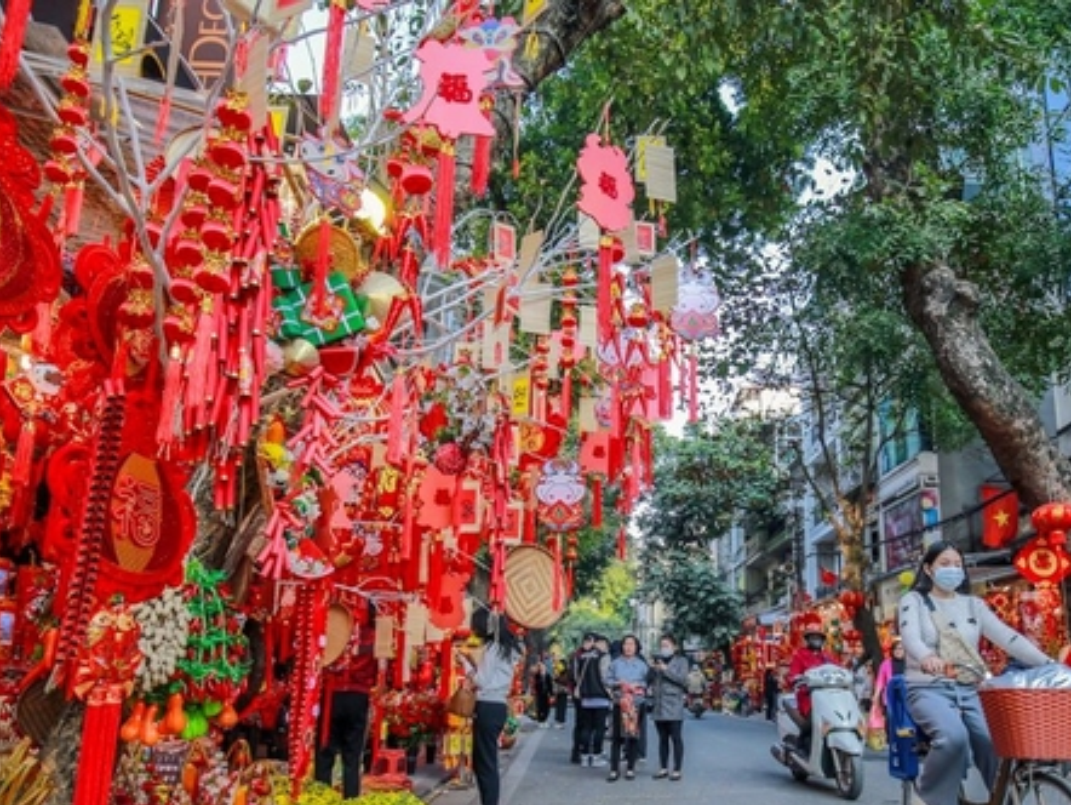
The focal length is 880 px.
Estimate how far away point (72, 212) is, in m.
3.709
